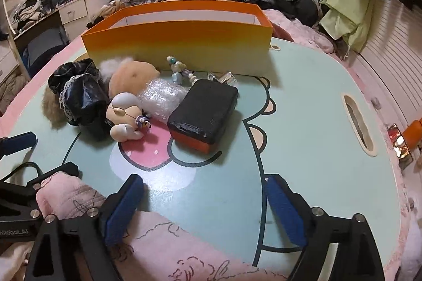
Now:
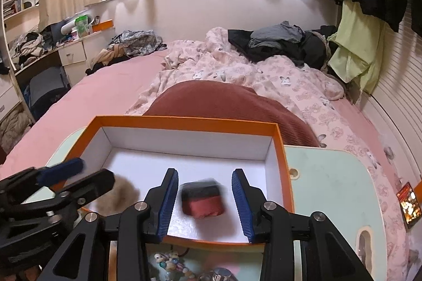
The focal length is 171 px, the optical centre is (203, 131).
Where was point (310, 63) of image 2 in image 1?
[302, 21]
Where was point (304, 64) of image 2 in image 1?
[295, 19]
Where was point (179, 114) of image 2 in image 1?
hidden
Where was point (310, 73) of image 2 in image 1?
[300, 26]
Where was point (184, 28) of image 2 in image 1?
out of view
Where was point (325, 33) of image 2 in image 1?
out of view
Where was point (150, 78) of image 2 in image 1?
hidden
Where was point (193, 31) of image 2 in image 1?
out of view
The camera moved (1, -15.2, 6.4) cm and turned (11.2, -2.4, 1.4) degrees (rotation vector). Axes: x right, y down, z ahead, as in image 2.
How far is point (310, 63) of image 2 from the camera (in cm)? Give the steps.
In image 1: (302, 21)
Lens distortion: too large to triangulate
Depth ≈ 77.4 cm
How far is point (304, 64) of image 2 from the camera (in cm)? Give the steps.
In image 1: (295, 19)
Lens distortion: too large to triangulate
Depth ≈ 71.8 cm
